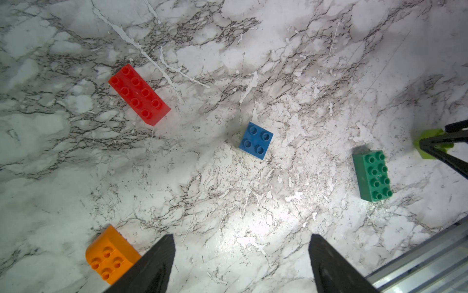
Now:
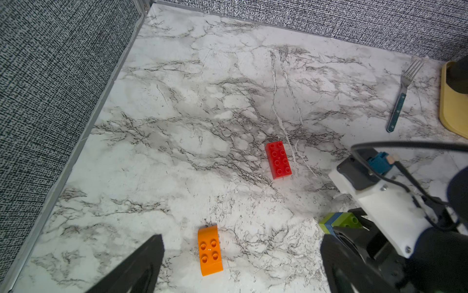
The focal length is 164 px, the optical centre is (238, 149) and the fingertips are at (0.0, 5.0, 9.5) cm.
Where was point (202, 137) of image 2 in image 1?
[12, 129]
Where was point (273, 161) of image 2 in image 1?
[129, 102]
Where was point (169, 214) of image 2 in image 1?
[41, 253]
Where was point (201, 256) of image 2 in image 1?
[101, 273]
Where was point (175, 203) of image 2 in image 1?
[40, 235]
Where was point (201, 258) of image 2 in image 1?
[102, 275]
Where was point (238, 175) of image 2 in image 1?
[102, 150]
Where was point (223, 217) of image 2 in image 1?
[113, 211]
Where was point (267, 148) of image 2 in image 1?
[115, 88]
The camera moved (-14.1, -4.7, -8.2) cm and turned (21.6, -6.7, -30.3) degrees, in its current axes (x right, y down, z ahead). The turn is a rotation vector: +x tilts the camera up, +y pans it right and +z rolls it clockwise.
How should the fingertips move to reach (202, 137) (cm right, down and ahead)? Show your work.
Same point in image 1: (12, 129)
Lens distortion: small
Corrected for the turn = (12, 129) rotated by (-21.6, 6.7, 30.3) degrees = (92, 101)
Parallax in x = 92 − 202 = -110 px
Pixels from centre = 92 − 238 = -146 px
Depth = (focal length × move right − pixels from centre × move ahead) ÷ parallax = (164 × (-14.1) − (-146) × (-8.2)) ÷ (-110) = (-2312.4 − 1197.2) ÷ (-110) = -3509.6 ÷ (-110) = 31.9 cm
Right of the camera ≈ -7.2 cm
Down from the camera ≈ -2.3 cm
Offset = (right, down, depth) − fingertips = (-7.2, -2.3, 31.9) − (0.0, 5.0, 9.5) = (-7.2, -7.3, 22.4) cm
If I closed now, would that point be between the fingertips? no
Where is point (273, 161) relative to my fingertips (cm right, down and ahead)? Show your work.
Same point in image 1: (129, 102)
Lens distortion: small
Corrected for the turn = (129, 102) rotated by (-21.6, 6.7, 30.3) degrees = (179, 126)
Parallax in x = 179 − 273 = -94 px
Pixels from centre = 179 − 238 = -59 px
Depth = (focal length × move right − pixels from centre × move ahead) ÷ parallax = (164 × (-14.1) − (-59) × (-8.2)) ÷ (-94) = (-2312.4 − 483.8) ÷ (-94) = -2796.2 ÷ (-94) = 29.7 cm
Right of the camera ≈ 6.2 cm
Down from the camera ≈ 1.9 cm
Offset = (right, down, depth) − fingertips = (6.2, 1.9, 29.7) − (0.0, 5.0, 9.5) = (6.2, -3.1, 20.2) cm
If I closed now, would that point be between the fingertips? no
